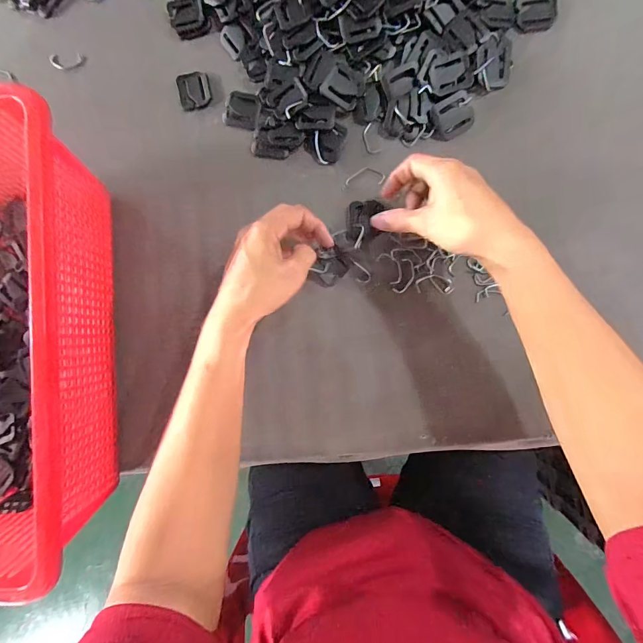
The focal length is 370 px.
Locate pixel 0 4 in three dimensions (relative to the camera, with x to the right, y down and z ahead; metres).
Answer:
(-0.370, -0.365, 0.424)

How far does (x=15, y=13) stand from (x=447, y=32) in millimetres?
484

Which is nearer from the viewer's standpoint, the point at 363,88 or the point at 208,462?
the point at 208,462

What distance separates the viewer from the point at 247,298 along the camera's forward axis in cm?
27.5

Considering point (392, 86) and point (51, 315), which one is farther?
point (392, 86)

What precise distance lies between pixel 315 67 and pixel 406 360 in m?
0.31

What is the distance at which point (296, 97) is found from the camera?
0.37m

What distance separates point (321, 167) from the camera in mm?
376

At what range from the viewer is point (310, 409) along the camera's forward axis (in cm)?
36.8

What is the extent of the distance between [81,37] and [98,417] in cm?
42.1

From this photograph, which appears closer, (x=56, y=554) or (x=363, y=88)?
(x=56, y=554)

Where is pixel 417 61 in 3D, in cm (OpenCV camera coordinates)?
(9.5, -25.5, 36.1)

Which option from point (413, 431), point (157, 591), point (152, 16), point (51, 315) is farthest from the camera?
point (152, 16)

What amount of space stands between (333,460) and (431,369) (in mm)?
134

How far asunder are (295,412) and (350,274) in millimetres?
148

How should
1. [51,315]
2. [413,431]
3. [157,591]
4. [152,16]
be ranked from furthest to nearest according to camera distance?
[152,16], [413,431], [51,315], [157,591]

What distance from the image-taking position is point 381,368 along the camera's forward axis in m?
0.37

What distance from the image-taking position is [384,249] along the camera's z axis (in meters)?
0.37

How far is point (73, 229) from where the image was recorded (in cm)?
32.0

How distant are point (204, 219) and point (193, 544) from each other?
295 millimetres

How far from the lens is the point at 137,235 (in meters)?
0.38

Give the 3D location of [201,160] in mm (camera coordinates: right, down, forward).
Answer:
(-127, -170, 389)

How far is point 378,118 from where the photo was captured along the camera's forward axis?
1.209ft
